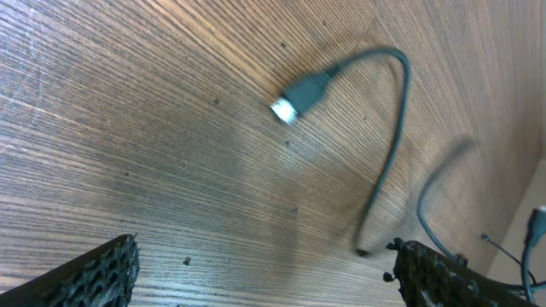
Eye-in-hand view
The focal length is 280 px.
> Could you tell me how far apart point <391, 76> and point <172, 166> really are? Tell me briefly.
They're about 19 cm apart.
> In terms of distance to the camera, which is greater: point <430, 263> or point <189, 69>? Tell me briefly.
I'd go with point <189, 69>.
> What's the distance to point <340, 24> from the camera position? Tell me briefly.
About 18 cm.
> Could you work out the distance between point <189, 69> and point <422, 15>? Tell me briefly.
It comes to 22 cm.
> Where along the depth axis is point <391, 76>, counting from the camera? Tell me briefly.
That's 23 cm.
> What distance separates point <422, 15> from the camera? Tell me briefly.
Around 24 cm.
> Identify whichever of point <79, 74> and point <172, 166> lies farther from the camera. Tell me briefly.
Probably point <172, 166>.
> how far away is point <430, 263> from point <79, 74>
Tell me briefly.
About 14 cm, straight-line.
